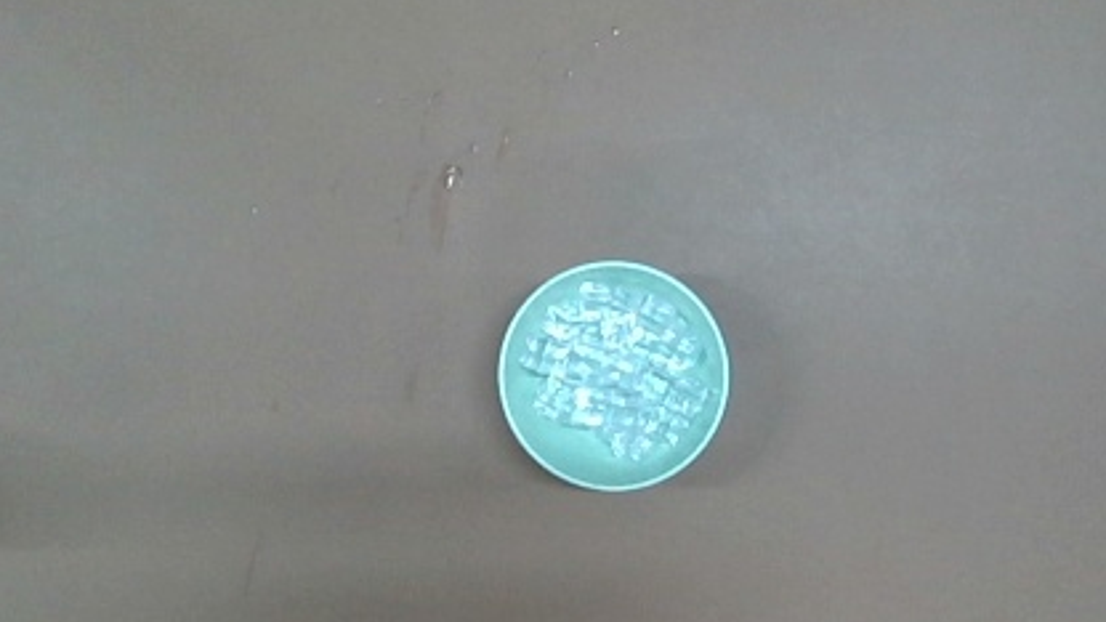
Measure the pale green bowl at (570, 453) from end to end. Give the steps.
Real size: about 13.8 cm
Edges: (498, 376), (729, 376)
Apparent size = 729 - 498 = 231 px
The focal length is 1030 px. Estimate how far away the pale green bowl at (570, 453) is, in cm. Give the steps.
Distance from the camera = focal length * real size / apparent size = 1030 * 13.8 / 231 = 61.5 cm
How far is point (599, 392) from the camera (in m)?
0.633
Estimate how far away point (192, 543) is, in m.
0.662
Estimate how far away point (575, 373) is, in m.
0.630
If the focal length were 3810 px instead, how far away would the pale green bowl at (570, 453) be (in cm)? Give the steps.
Distance from the camera = focal length * real size / apparent size = 3810 * 13.8 / 231 = 227.6 cm
